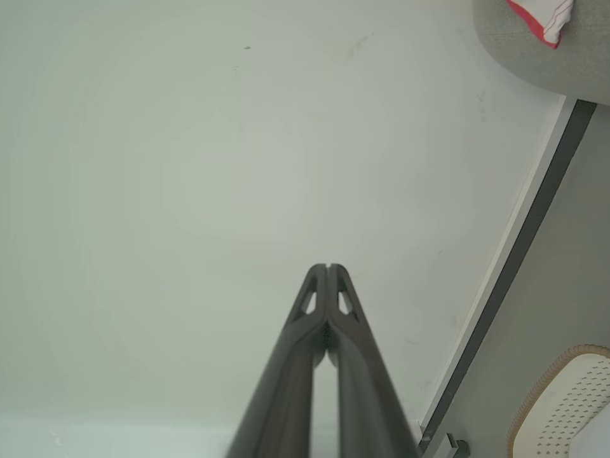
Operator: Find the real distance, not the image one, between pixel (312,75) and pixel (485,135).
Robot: 32.1 centimeters.
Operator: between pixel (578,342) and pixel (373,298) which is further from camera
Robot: Pixel (373,298).
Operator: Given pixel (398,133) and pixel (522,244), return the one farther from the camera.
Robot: Pixel (522,244).
